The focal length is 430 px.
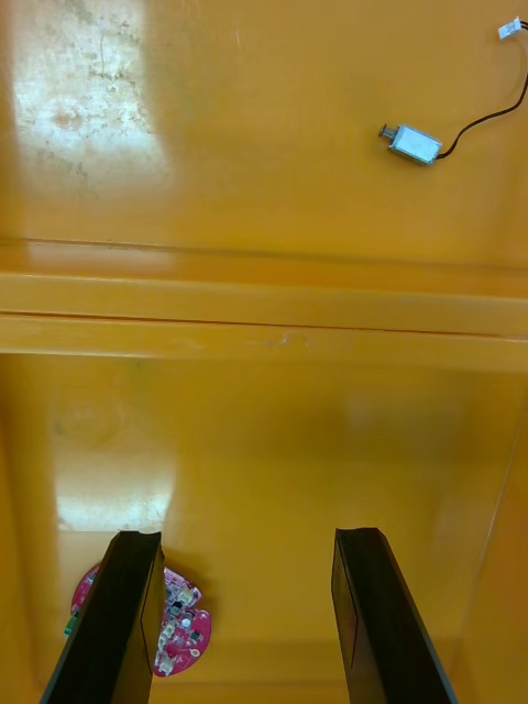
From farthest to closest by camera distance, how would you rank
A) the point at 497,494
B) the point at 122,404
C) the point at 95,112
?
the point at 497,494 → the point at 122,404 → the point at 95,112

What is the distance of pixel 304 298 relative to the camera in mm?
162

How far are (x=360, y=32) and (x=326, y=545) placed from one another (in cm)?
28.1

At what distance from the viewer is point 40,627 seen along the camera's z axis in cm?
28.4

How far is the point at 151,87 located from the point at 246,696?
39.1cm

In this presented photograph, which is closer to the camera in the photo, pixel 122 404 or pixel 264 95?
pixel 264 95

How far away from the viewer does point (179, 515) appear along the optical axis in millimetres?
263

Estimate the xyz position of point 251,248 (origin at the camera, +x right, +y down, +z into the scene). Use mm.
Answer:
(-1, -47, 217)

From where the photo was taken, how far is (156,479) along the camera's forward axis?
0.254 metres

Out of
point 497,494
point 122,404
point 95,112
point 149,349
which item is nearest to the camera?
point 149,349

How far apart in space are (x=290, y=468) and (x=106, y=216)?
0.172 metres

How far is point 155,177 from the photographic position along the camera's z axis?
0.674 feet

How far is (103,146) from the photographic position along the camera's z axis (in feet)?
0.658

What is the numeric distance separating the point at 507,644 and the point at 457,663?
62mm

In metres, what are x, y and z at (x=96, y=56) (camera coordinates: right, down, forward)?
(-0.070, -0.126, 0.189)

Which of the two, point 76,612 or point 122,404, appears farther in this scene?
point 76,612

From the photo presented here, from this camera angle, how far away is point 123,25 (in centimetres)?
18.6

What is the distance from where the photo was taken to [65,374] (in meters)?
0.232

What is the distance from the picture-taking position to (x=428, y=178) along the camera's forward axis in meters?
0.212

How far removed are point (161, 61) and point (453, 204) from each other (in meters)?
0.155

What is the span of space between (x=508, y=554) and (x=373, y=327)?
0.205 metres

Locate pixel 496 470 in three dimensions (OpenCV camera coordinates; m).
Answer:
(0.150, 0.080, 0.265)

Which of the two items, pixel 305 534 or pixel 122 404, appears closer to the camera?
pixel 122 404
